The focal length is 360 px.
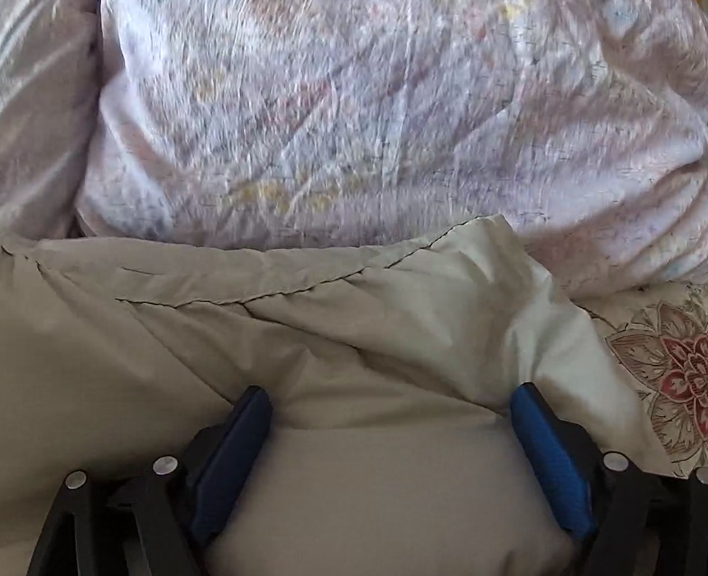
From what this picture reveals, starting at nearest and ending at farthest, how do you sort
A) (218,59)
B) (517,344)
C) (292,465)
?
(292,465) → (517,344) → (218,59)

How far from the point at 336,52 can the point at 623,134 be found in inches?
6.74

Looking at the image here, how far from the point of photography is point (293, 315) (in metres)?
0.13

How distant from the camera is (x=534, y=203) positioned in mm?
174

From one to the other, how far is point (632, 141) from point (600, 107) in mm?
35

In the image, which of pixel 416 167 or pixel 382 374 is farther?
pixel 416 167

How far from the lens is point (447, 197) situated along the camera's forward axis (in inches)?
7.13

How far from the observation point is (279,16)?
133mm

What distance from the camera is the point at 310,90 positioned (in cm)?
15.3

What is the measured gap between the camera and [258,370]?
123 mm

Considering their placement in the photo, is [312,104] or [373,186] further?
[373,186]

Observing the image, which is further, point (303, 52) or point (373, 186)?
point (373, 186)

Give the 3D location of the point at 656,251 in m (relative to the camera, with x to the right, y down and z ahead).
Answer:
(0.211, -0.028, 0.183)

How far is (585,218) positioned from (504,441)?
5.53 inches

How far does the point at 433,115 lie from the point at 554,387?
5.21 inches

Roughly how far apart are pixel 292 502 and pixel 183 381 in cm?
5.7

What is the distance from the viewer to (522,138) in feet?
0.52

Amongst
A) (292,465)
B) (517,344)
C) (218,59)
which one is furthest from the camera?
(218,59)

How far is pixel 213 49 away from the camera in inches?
5.59

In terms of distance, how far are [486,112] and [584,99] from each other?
6.2 cm

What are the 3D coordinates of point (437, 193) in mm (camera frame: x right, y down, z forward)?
(44, -50, 181)

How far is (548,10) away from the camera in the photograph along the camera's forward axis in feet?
0.40

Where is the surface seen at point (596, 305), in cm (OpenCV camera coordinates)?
(16.6, 1.1, 20.4)
